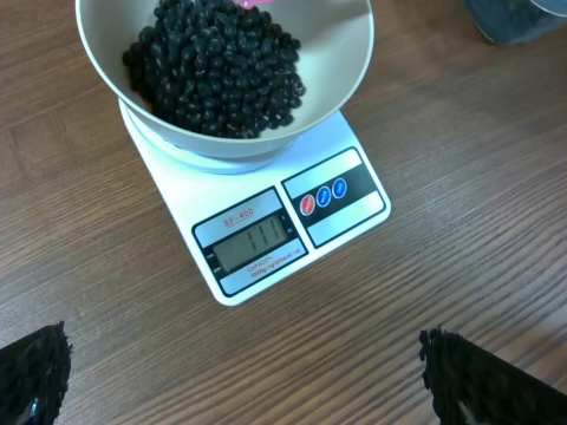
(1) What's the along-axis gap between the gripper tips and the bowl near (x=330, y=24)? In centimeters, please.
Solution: 22.3 centimeters
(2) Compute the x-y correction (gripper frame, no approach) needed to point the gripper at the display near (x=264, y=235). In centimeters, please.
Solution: right: 0.5 centimeters, down: 6.3 centimeters
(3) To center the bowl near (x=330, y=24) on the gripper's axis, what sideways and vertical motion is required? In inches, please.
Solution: right: 2.0 inches, up: 2.9 inches
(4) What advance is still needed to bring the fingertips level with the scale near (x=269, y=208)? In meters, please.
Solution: 0.180 meters
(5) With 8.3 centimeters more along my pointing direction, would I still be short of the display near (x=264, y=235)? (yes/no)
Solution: yes
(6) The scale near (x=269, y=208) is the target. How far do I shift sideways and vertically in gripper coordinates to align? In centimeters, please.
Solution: right: 1.0 centimeters, down: 4.6 centimeters
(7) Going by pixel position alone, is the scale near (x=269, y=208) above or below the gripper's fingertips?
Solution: above
